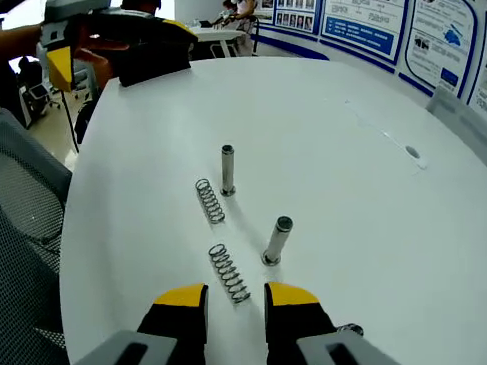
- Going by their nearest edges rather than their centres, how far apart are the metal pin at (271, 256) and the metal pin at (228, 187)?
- 0.077 m
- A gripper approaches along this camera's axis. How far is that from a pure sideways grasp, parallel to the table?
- 45 deg
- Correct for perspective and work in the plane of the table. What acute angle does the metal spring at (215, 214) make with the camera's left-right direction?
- 63 deg
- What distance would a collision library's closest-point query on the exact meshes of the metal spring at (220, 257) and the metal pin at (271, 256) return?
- 0.025 m
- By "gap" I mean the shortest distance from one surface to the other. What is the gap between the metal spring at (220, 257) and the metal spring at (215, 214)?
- 0.024 m
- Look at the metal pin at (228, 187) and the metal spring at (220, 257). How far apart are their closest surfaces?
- 0.061 m
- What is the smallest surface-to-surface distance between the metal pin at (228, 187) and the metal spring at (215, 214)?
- 0.009 m
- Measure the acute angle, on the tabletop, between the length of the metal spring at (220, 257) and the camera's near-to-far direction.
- 31 deg
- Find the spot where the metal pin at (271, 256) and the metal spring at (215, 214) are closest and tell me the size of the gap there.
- 0.052 m
